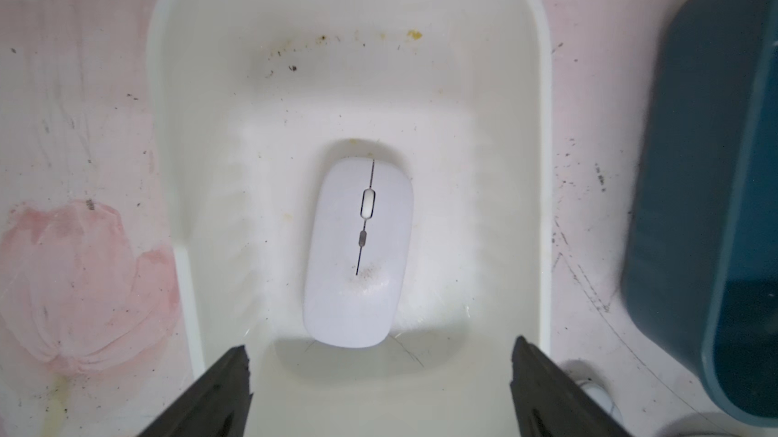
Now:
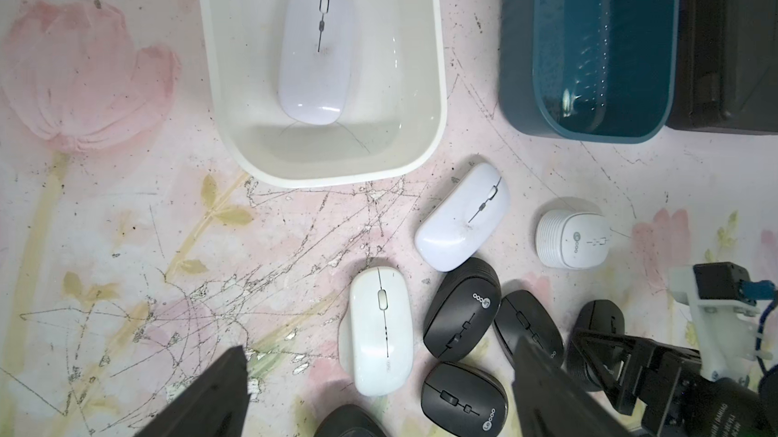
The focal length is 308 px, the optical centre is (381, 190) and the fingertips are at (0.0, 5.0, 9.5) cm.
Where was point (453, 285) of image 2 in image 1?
out of view
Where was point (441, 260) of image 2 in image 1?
out of view
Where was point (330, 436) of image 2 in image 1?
out of view
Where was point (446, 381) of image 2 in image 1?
out of view
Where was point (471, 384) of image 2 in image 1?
out of view
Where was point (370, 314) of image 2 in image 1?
out of view
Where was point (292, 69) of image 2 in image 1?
[321, 286]
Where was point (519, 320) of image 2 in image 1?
out of view
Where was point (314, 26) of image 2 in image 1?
[352, 240]
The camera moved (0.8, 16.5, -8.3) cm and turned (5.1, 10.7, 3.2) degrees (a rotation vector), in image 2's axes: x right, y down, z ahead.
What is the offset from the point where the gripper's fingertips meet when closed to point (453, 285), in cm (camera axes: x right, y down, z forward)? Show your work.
In image 1: out of view, so can't triangulate
Estimated depth ≈ 29.1 cm
Right of the camera ≈ 6.8 cm
Down from the camera ≈ 8.4 cm
Offset = (right, down, depth) − fingertips = (6.8, 8.4, 29.1) − (0.0, 5.0, 9.5) = (6.8, 3.4, 19.6) cm
If I closed now, would that point be between the fingertips? no
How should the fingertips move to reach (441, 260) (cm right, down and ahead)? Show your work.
In image 1: out of view, so can't triangulate
Estimated depth ≈ 29.3 cm
Right of the camera ≈ 5.7 cm
Down from the camera ≈ 6.3 cm
Offset = (right, down, depth) − fingertips = (5.7, 6.3, 29.3) − (0.0, 5.0, 9.5) = (5.7, 1.3, 19.8) cm
If I closed now, would that point be between the fingertips? no
